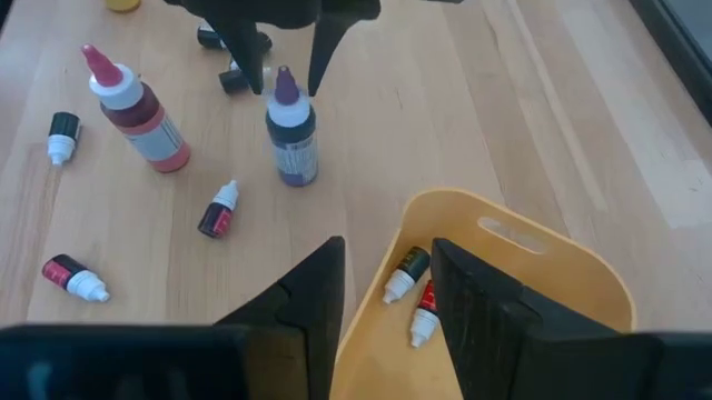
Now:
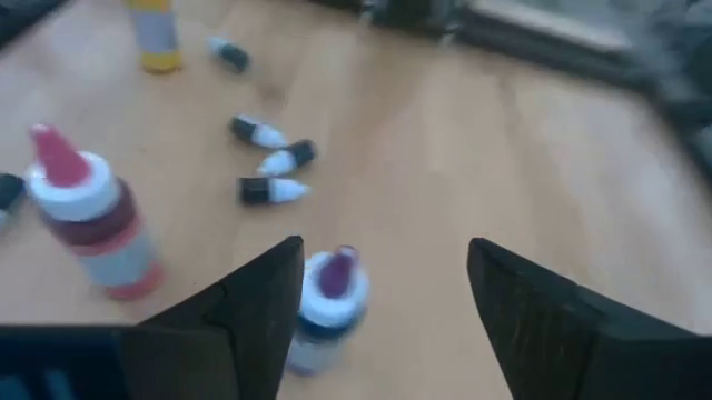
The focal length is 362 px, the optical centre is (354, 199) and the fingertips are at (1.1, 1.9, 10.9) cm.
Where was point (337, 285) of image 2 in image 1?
[289, 94]
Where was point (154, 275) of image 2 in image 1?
[183, 153]
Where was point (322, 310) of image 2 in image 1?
[284, 114]
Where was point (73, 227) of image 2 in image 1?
[121, 114]
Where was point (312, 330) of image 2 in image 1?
[283, 135]
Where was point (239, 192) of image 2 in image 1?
[221, 86]
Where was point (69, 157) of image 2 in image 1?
[106, 64]
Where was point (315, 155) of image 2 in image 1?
[271, 43]
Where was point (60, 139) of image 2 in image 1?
[98, 53]
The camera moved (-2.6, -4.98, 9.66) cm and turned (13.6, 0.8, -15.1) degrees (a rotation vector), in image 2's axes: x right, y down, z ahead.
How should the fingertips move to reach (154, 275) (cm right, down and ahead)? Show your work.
Match in image 1: (183, 153)
Lens distortion: small
With the camera's turn undone = (183, 153) rotated by (-13.6, -0.8, 15.1) degrees = (186, 195)
Disparity in y = 195 - 275 = -80 px
Pixels from centre = 195 - 199 = -4 px
Depth = (focal length * move down - pixels from centre * move ahead) / disparity = (362 * (-4.98) - (-4) * 9.66) / (-80) = (-1802.76 - (-38.64)) / (-80) = -1764.12 / (-80) = 22.1 cm
Right of the camera ~ -12.4 cm
Down from the camera ~ 4.7 cm
From the fingertips = (right, down, depth) - fingertips = (-12.4, 4.7, 22.1) - (1.1, 1.9, 10.9) = (-13.5, 2.8, 11.2) cm
Between the fingers? no
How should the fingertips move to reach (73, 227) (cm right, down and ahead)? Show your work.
Match in image 1: (121, 114)
Lens distortion: small
With the camera's turn undone = (121, 114) rotated by (-13.6, -0.8, 15.1) degrees = (143, 144)
Disparity in y = 144 - 227 = -83 px
Pixels from centre = 144 - 199 = -55 px
Depth = (focal length * move down - pixels from centre * move ahead) / disparity = (362 * (-4.98) - (-55) * 9.66) / (-83) = (-1802.76 - (-531.3)) / (-83) = -1271.46 / (-83) = 15.3 cm
Right of the camera ~ -12.1 cm
Down from the camera ~ 1.2 cm
From the fingertips = (right, down, depth) - fingertips = (-12.1, 1.2, 15.3) - (1.1, 1.9, 10.9) = (-13.2, -0.7, 4.4) cm
Between the fingers? no
